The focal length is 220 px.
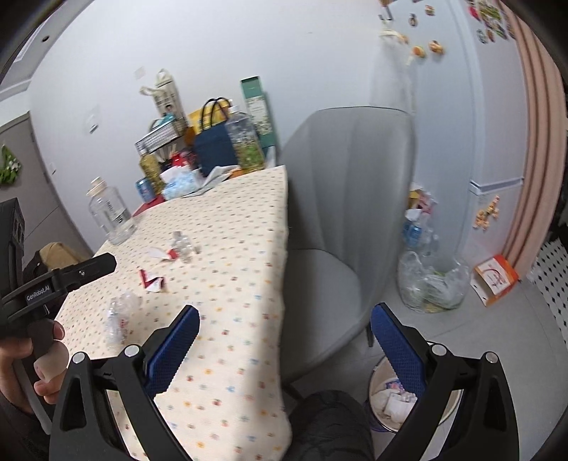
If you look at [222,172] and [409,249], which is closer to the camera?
[222,172]

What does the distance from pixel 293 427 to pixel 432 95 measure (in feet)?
3.868

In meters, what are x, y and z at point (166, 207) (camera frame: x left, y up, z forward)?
(0.398, 0.122, 0.656)

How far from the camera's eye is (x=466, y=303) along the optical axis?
2.578 feet

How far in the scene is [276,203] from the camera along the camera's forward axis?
47.5 cm

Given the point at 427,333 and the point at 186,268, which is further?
the point at 427,333

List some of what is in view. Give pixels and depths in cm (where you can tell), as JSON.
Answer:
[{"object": "orange box", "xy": [495, 278]}, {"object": "round bin", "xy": [450, 408]}, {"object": "clear trash bag", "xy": [431, 280]}, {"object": "grey chair", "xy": [341, 220], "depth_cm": 63.4}]

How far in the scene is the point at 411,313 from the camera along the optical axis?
0.879m

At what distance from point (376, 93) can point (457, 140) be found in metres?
0.470

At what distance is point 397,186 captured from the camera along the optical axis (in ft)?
1.138

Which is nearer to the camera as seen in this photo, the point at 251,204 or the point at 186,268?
the point at 186,268

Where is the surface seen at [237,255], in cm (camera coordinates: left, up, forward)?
(7.6, -2.0, 35.1)

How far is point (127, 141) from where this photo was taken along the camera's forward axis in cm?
94.3

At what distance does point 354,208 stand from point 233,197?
1.053 feet

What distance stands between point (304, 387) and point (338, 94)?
4.438ft

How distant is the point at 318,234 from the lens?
73.3 cm

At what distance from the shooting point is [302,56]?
2.444ft

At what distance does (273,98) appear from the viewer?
2.897 ft
